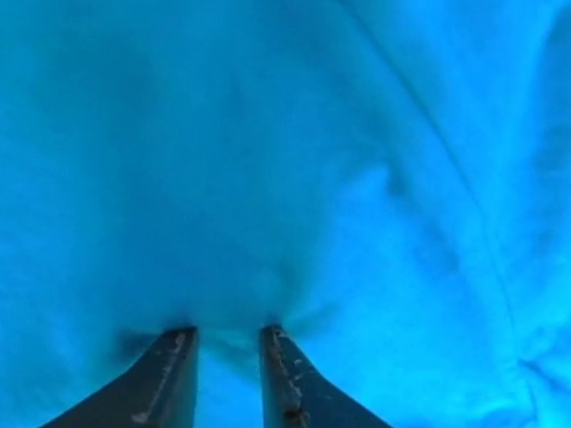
Depth reading at the point at column 272, row 373? No need to be exact.
12 centimetres
Depth check: is the point at column 269, row 324 in front of the point at column 293, row 404 from the camera's point of view? Answer yes or no.
No
please estimate depth for the point at column 318, row 310
No need to be exact.
14 centimetres
How far is the point at column 244, row 308 beyond the point at column 196, row 4 as seen from the camera? No need to be exact.
2 centimetres
How far away from the viewer does the point at column 470, row 129 sit? No need to be exact.
14 centimetres
